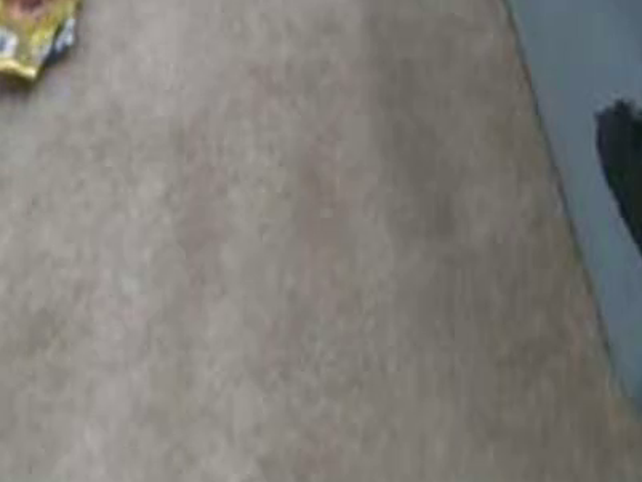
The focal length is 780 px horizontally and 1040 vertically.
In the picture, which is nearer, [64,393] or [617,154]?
[617,154]

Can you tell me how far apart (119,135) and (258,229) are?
0.115 meters

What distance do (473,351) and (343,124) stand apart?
158 millimetres

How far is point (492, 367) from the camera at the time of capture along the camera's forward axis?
45.6 centimetres

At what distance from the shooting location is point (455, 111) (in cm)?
57.2

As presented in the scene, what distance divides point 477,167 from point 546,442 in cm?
15.9

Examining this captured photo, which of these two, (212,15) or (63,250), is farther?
(212,15)

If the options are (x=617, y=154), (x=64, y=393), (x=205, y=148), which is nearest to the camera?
(x=617, y=154)

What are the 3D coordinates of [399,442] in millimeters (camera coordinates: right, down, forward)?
(39, 78, 425)

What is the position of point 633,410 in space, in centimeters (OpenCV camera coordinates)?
(16.5, 6.7, 45.2)

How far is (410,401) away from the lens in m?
0.439

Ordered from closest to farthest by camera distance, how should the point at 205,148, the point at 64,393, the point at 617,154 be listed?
the point at 617,154 < the point at 64,393 < the point at 205,148

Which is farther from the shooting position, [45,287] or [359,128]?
[359,128]

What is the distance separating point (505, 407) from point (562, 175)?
147 mm

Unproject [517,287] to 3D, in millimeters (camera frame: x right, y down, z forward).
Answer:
(116, 19, 490)

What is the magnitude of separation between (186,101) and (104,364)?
0.583 feet

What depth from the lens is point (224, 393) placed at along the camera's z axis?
429mm

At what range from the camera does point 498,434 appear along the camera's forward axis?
1.426 ft

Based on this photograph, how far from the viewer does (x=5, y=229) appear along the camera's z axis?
1.541 ft

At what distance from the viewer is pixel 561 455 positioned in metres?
0.432

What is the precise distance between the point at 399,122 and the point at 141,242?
0.196 metres

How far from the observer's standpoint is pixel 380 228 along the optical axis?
504mm

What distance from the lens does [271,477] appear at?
0.405m
